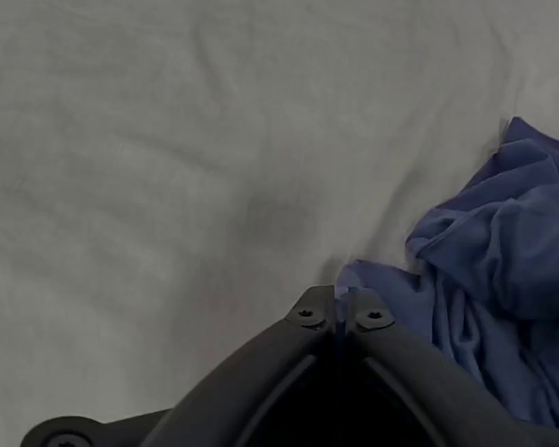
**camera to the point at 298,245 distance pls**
About 24.2 cm.

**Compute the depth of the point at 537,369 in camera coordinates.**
About 20.0 cm.

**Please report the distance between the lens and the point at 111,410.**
About 18.7 cm.

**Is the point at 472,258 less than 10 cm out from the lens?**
No.

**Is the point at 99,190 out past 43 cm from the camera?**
No.

